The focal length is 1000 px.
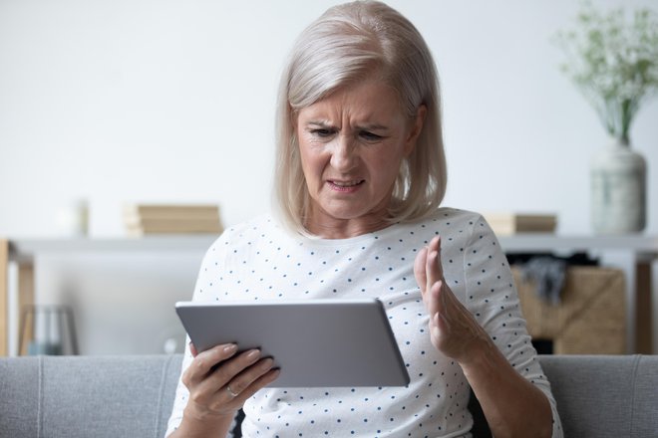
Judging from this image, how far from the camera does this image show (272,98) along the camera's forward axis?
12.7 feet

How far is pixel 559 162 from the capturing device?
383 cm

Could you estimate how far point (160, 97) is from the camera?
3859mm

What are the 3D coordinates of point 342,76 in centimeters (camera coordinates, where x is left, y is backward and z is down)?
(-2, -154, -22)

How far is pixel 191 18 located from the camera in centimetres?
385

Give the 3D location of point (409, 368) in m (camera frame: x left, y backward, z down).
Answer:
(-0.12, -1.50, 0.23)

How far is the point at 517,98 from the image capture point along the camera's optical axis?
3.82 m

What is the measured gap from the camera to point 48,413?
1718 mm

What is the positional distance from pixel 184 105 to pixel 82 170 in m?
0.47

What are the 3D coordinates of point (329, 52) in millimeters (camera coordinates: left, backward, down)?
(-1, -1568, -262)

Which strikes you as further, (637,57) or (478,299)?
(637,57)

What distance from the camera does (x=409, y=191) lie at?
5.59ft

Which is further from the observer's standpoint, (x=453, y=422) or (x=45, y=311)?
(x=45, y=311)

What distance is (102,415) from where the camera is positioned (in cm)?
171

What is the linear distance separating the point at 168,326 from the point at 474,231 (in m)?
2.44

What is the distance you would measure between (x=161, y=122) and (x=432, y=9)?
1127 millimetres

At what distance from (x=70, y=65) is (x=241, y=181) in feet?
2.64

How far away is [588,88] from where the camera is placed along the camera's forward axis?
3.67 metres

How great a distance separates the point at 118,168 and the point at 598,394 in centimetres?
260

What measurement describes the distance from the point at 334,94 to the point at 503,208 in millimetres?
2377
